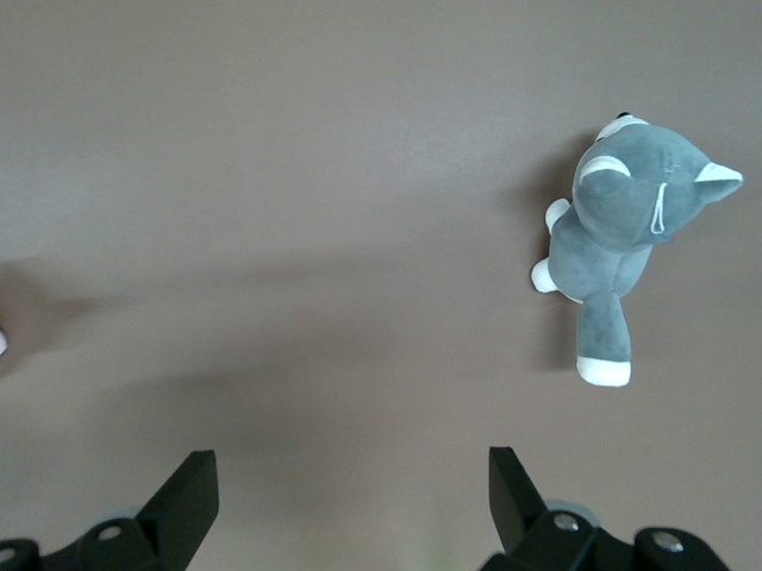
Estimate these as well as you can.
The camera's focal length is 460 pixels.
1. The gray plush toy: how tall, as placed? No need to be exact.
152 mm.
